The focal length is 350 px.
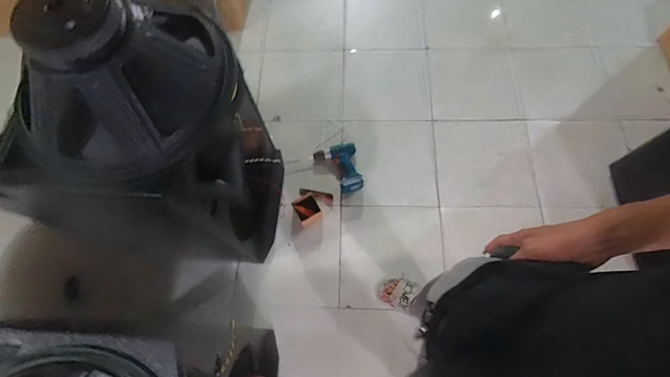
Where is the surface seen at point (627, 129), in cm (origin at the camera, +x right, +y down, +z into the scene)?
(129.0, -26.0, 156.4)

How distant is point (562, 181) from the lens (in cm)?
144.4

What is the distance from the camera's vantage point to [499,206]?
4.669 feet

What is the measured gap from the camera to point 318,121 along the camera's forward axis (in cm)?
157.4

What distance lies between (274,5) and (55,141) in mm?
1554

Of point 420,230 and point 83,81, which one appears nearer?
point 83,81

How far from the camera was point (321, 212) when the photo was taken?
4.638ft

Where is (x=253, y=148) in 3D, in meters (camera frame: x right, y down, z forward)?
(-0.279, -0.136, 1.206)

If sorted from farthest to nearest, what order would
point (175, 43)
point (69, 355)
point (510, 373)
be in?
point (175, 43) → point (69, 355) → point (510, 373)

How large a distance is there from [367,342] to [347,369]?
11.4 centimetres

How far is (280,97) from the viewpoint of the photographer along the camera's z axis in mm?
1582

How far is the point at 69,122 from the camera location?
62.5cm

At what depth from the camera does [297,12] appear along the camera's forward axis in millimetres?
1881

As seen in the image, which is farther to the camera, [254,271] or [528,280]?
[254,271]

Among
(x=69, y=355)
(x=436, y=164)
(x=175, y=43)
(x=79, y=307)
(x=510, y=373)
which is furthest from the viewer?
(x=436, y=164)

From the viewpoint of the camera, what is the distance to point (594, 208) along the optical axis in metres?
1.401

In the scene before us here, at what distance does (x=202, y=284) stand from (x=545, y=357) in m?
1.205

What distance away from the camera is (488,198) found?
1.438 meters

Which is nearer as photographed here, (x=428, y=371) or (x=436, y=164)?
(x=428, y=371)

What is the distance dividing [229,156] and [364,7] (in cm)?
133.1

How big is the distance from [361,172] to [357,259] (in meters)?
0.351

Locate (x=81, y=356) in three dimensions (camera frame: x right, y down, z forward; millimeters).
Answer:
(-388, 258, 543)

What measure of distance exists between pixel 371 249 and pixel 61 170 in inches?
39.36
